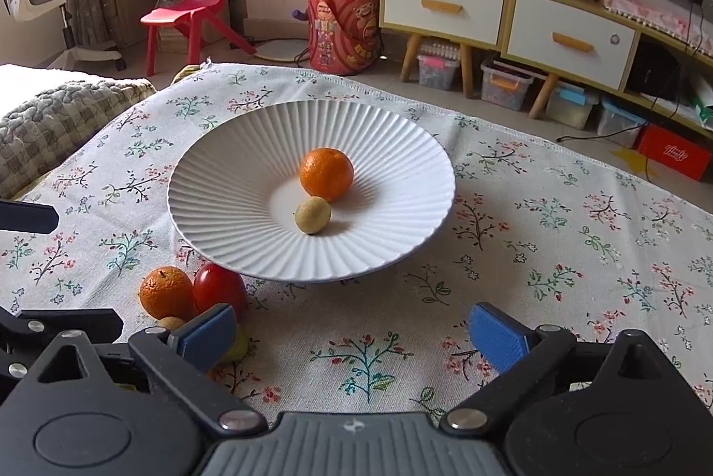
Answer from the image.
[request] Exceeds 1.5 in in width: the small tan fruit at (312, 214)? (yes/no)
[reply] no
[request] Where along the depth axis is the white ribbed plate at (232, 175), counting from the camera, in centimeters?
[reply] 30.0 cm
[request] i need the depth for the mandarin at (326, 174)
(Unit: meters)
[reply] 0.281 m
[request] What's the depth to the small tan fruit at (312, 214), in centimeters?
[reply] 27.0 cm
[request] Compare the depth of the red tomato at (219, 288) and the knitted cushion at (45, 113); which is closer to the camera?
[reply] the red tomato
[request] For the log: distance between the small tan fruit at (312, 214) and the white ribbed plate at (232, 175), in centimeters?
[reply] 8.2 cm
